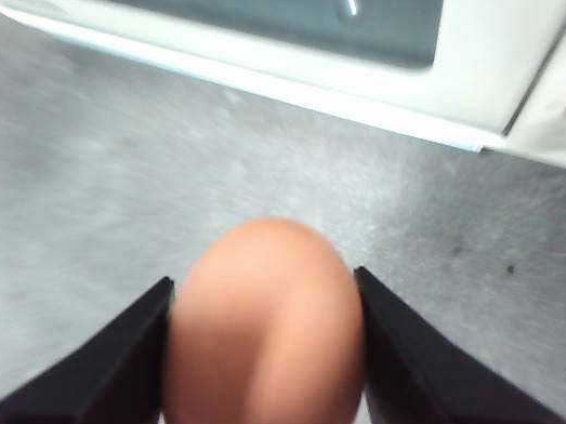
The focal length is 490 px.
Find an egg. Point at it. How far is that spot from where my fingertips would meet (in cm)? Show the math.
Where the fingertips would meet: at (264, 287), depth ≈ 12.3 cm
Egg: at (265, 345), depth ≈ 9.0 cm
Forward = object depth - fingertip depth = 9.0 - 12.3 = -3.3 cm
Right of the fingertips ≈ 0.0 cm
Down from the fingertips ≈ 0.3 cm
Distance = √(forward² + right² + down²) = √((-3.3)² + 0.0² + 0.3²) = 3.3 cm
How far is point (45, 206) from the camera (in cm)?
29.9
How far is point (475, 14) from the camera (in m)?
0.145
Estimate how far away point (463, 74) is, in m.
0.177
